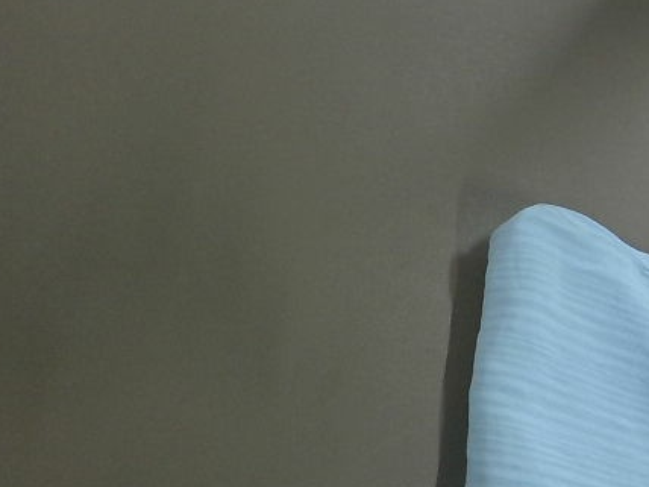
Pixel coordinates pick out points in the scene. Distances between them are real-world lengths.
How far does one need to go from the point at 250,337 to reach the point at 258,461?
45 mm

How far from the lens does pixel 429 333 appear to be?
0.937 feet

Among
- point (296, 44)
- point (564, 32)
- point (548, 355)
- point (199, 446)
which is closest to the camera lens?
point (199, 446)

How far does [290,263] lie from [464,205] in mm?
85

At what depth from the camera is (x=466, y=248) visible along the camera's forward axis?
303 millimetres

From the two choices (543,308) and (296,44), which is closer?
(543,308)

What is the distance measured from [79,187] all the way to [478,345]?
0.538 ft

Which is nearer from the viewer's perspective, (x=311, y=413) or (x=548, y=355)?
(x=311, y=413)

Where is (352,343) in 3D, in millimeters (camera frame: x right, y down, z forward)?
(11, 39, 274)

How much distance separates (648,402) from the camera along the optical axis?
0.30 meters

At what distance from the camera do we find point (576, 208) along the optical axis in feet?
1.07

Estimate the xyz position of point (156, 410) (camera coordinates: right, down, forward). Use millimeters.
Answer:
(-58, 58, 246)

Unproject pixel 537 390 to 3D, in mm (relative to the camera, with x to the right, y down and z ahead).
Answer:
(85, 59, 276)

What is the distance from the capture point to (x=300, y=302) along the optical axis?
0.897 ft

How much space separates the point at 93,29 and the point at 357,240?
0.13m

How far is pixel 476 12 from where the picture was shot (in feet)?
1.13

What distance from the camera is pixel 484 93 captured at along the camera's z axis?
33.1cm

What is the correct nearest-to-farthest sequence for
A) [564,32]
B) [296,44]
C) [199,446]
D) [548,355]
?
[199,446]
[548,355]
[296,44]
[564,32]

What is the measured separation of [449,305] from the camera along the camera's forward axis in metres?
0.29

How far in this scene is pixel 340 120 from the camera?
11.98 inches

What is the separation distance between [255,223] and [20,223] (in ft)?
0.27

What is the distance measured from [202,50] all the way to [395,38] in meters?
0.09

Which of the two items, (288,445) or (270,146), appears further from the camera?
(270,146)
